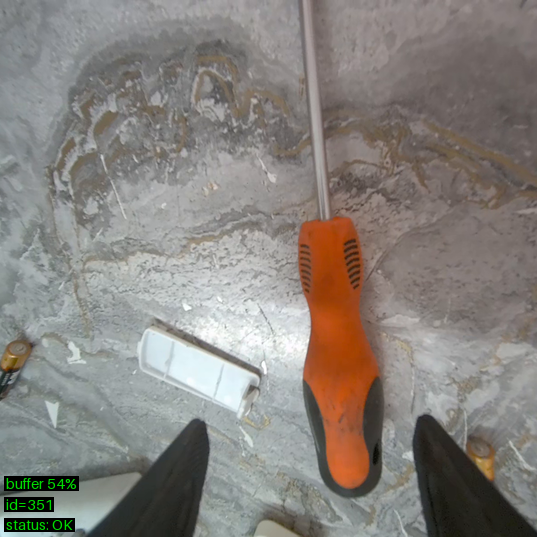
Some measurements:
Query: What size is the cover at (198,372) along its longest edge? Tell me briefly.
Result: It comes to about 6.3 centimetres.
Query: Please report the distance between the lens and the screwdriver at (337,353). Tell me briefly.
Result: The screwdriver at (337,353) sits about 10.5 centimetres away.
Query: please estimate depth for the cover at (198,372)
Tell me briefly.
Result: It's about 14.6 centimetres away.
